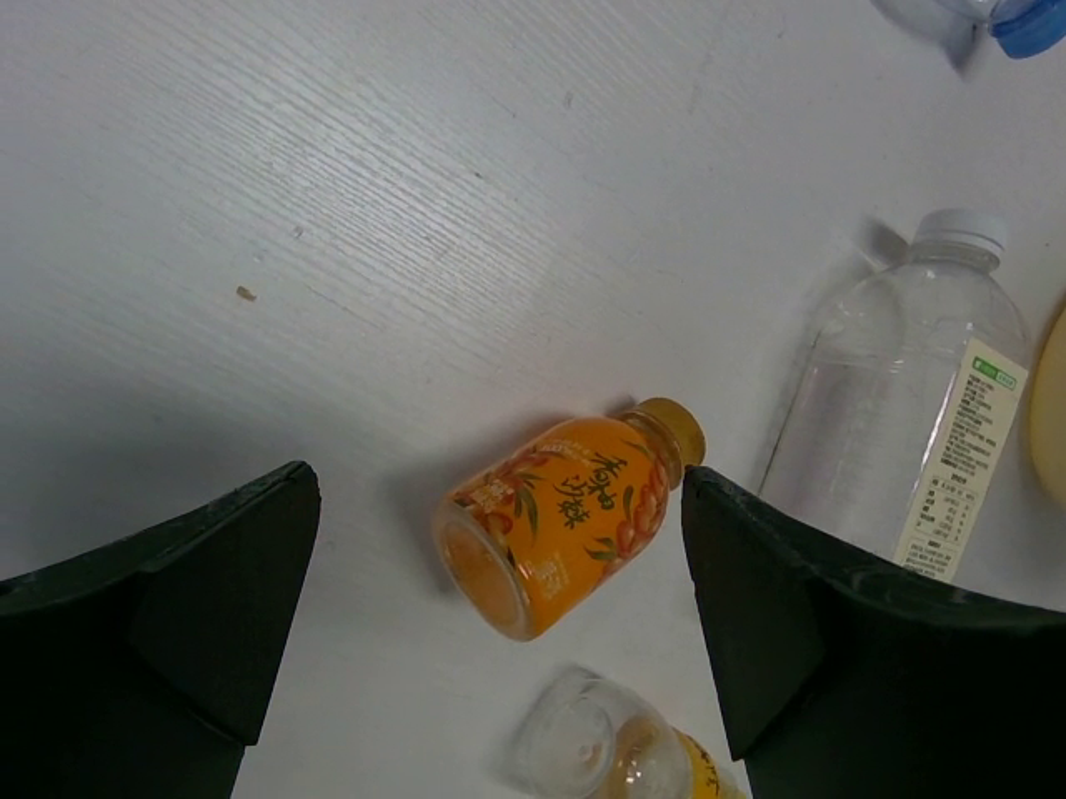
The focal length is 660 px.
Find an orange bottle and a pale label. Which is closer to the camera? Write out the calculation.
Orange bottle: pixel (530, 533), depth ≈ 22.7 cm
Pale label: pixel (986, 392), depth ≈ 29.5 cm
Comparison: 22.7 < 29.5
Closer to the camera: orange bottle
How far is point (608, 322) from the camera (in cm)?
30.0
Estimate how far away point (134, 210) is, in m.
0.219
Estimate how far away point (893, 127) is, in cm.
34.8
